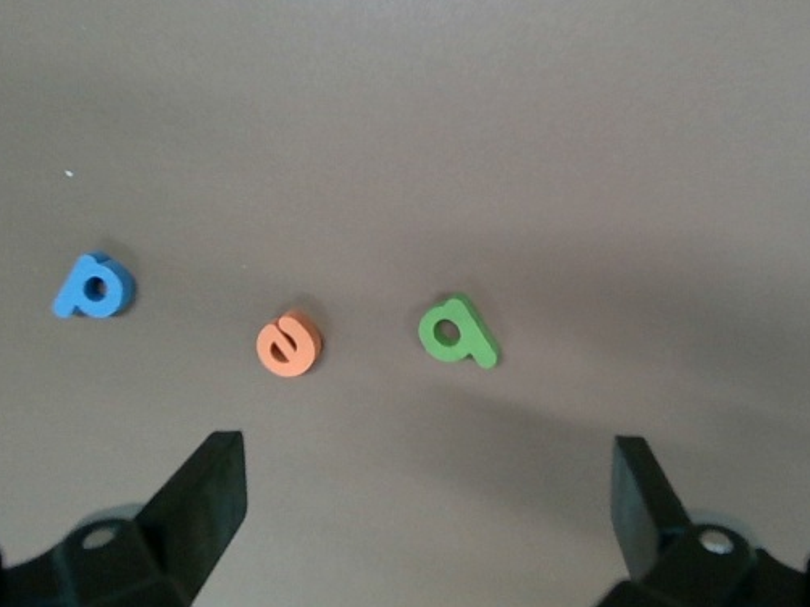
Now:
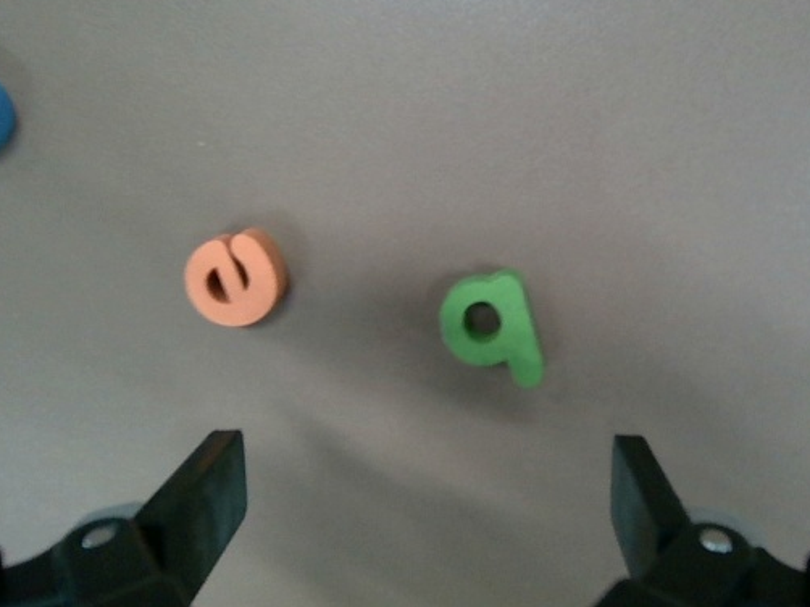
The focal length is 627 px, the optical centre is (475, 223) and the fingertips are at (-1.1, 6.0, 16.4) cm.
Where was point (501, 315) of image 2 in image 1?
[458, 325]
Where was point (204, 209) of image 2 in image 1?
[258, 306]
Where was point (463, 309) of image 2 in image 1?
[432, 327]
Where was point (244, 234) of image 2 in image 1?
[285, 316]
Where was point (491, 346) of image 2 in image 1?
[458, 346]
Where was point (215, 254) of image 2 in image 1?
[271, 333]
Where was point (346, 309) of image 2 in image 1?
[362, 346]
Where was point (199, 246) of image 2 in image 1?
[260, 330]
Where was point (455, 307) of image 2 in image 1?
[426, 327]
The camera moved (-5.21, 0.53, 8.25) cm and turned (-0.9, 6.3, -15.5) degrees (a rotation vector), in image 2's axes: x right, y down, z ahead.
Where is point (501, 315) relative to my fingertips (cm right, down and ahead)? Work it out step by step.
In image 1: (458, 325)
Lens distortion: small
Corrected for the turn = (458, 325) rotated by (0.9, -6.3, 15.5) degrees = (364, 298)
Parallax in x = 364 − 501 = -137 px
Pixels from centre = 364 − 475 = -111 px
Depth = (focal length × move right − pixels from centre × move ahead) / parallax = (627 × (-5.21) − (-111) × 8.25) / (-137) = (-3266.67 − (-915.75)) / (-137) = -2350.92 / (-137) = 17.2 cm
Right of the camera = (x − centre x) × depth / focal length = (501 − 475) × 17.2 / 627 = 0.7 cm
Down from the camera = (y − centre y) × depth / focal length = (315 − 223) × 17.2 / 627 = 2.5 cm
From the fingertips = (right, down, depth) − fingertips = (0.7, 2.5, 17.2) − (-1.1, 6.0, 16.4) = (1.8, -3.5, 0.8) cm
If I closed now, would that point be between the fingertips? no
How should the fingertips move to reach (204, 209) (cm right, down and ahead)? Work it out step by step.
In image 1: (258, 306)
Lens distortion: small
Corrected for the turn = (258, 306) rotated by (0.9, -6.3, 15.5) degrees = (165, 226)
Parallax in x = 165 − 204 = -39 px
Pixels from centre = 165 − 475 = -310 px
Depth = (focal length × move right − pixels from centre × move ahead) / parallax = (627 × (-5.21) − (-310) × 8.25) / (-39) = (-3266.67 − (-2557.5)) / (-39) = -709.17 / (-39) = 18.2 cm
Right of the camera = (x − centre x) × depth / focal length = (204 − 475) × 18.2 / 627 = -7.9 cm
Down from the camera = (y − centre y) × depth / focal length = (209 − 223) × 18.2 / 627 = -0.4 cm
From the fingertips = (right, down, depth) − fingertips = (-7.9, -0.4, 18.2) − (-1.1, 6.0, 16.4) = (-6.8, -6.4, 1.8) cm
If I closed now, would that point be between the fingertips? no
